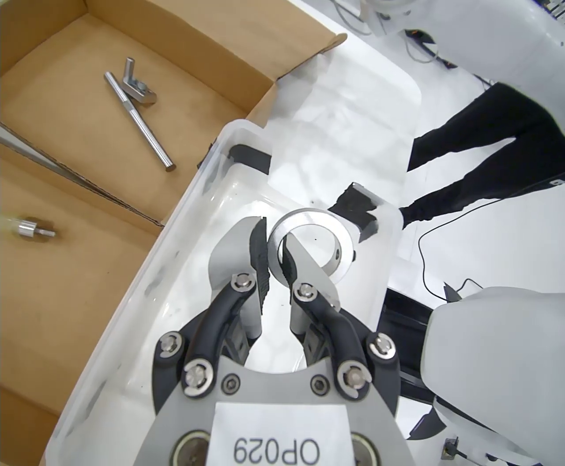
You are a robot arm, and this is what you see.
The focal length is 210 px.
Q: The point at <162, 145> — depth (mm)? Answer in a sentence.
A: I'd estimate 260 mm.
Q: The point at <178, 367> — depth (mm)? Answer in a sentence.
A: I'd estimate 66 mm.
Q: The point at <128, 449> — depth (mm)? Answer in a sentence.
A: I'd estimate 186 mm.
Q: The point at <62, 56> — depth (mm)? Answer in a sentence.
A: I'd estimate 241 mm.
Q: The point at <148, 332> — depth (mm)? Answer in a sentence.
A: I'd estimate 213 mm.
Q: The point at <322, 11> — depth (mm)? Answer in a sentence.
A: I'd estimate 1372 mm.
Q: what depth is the point at <68, 284> at
Answer in mm. Tell me briefly.
A: Maybe 205 mm.
Q: Report the point-to-point distance between the point at <178, 367> and the point at <68, 284>. Answer in mm. Tell me briefly.
A: 228 mm or so.
